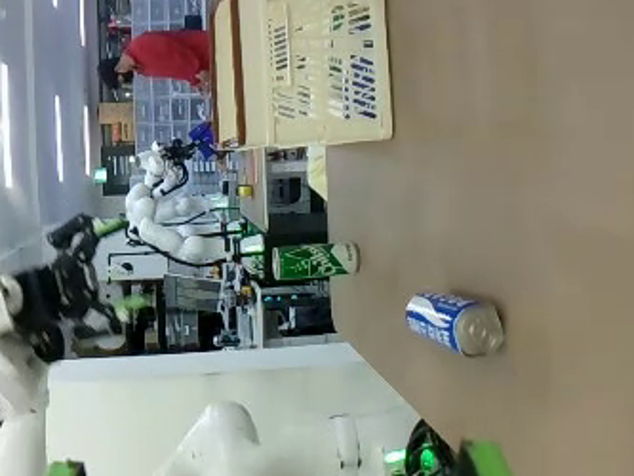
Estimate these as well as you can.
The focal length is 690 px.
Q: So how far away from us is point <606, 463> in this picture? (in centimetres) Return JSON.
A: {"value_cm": 49.8}
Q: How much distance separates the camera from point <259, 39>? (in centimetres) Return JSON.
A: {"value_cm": 80.9}
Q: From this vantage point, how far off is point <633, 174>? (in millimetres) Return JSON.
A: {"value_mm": 459}
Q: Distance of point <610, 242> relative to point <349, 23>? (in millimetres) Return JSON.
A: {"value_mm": 457}
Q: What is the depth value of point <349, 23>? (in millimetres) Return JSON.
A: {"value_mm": 824}
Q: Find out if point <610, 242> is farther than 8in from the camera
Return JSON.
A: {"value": true}
